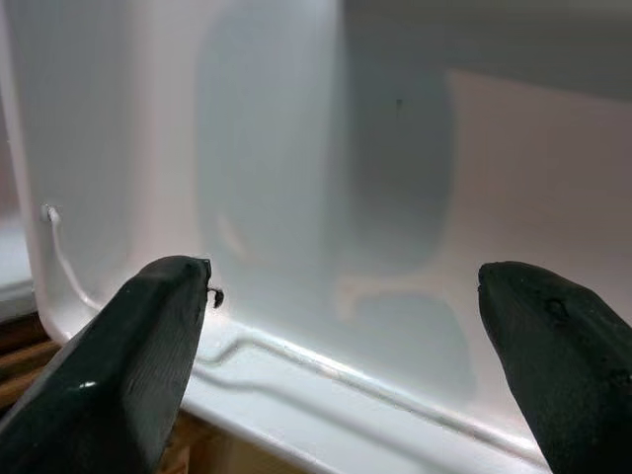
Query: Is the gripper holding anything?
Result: No, there is nothing between the gripper's two dark fingers.
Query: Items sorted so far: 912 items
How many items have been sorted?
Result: 912 items
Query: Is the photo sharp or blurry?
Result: The photo is rather soft and blurry, especially on the pale surface.
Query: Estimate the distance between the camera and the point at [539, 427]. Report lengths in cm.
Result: 7.7
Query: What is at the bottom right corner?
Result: It is a dark gripper finger.
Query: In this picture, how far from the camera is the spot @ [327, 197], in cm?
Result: 20.9
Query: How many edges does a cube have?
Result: A cube has 12 edges.
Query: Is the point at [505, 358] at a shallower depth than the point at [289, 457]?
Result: Yes
